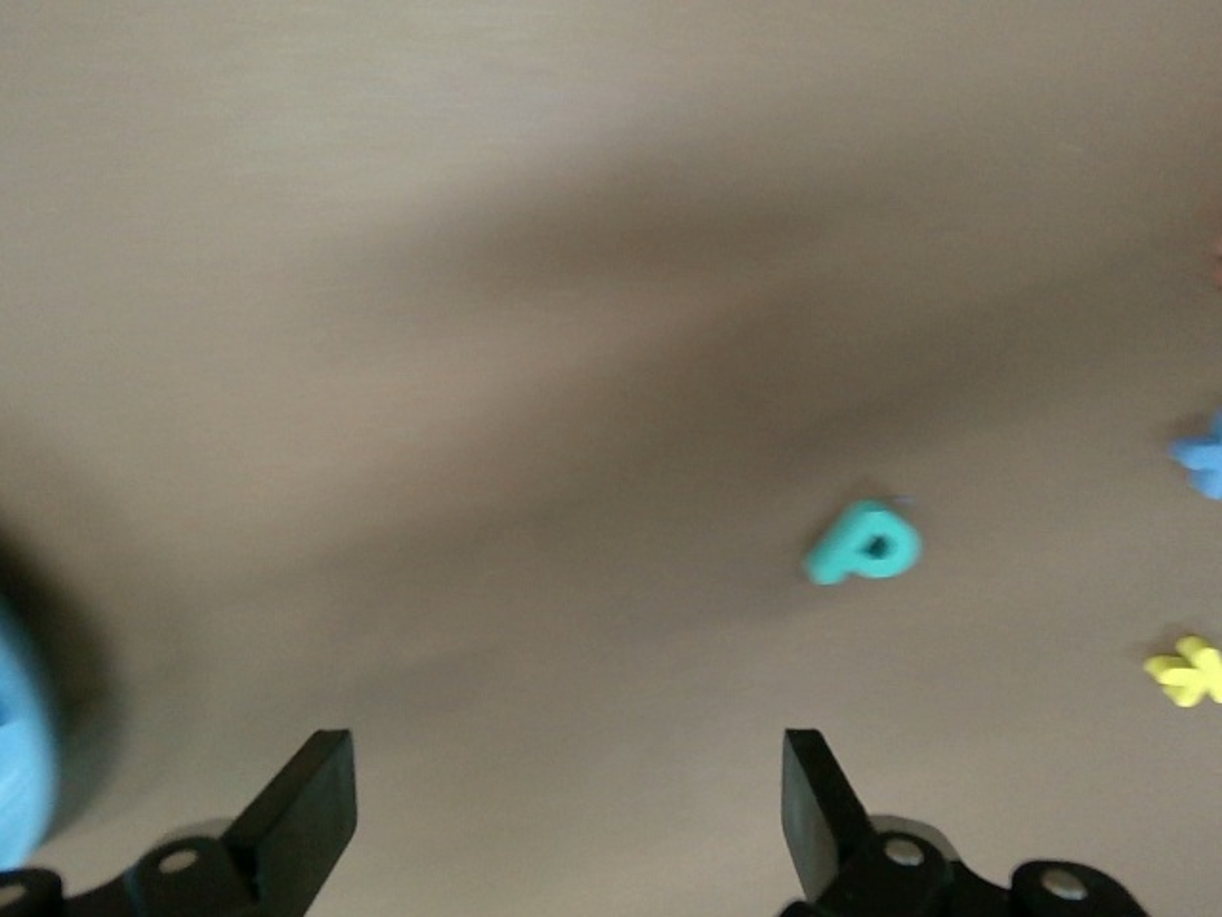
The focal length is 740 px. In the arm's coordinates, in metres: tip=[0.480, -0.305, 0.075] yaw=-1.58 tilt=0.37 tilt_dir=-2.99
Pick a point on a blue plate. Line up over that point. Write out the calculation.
Blue plate: pixel (35, 810)
Spot straight below the gripper: (567, 549)
Error right in the image ~ -0.168 m
Error up in the image ~ -0.066 m
Image right, in the arm's axes = (cos(yaw), sin(yaw)) = (cos(-1.58), sin(-1.58)) = (-0.009, -1.000)
Image up, in the arm's axes = (-sin(yaw), cos(yaw)) = (1.000, -0.009)
Move = error right * image right + error up * image up = -0.168 * (-0.009, -1.000) + (-0.066) * (1.000, -0.009) = (-0.064, 0.169) m
Goal = tip + move = (0.480, -0.305) + (-0.064, 0.169) = (0.416, -0.136) m
Length of the move = sqrt((-0.064)**2 + 0.169**2) = 0.181 m
Lined up before moving (within 0.02 m)? 0.181 >= 0.02, so no
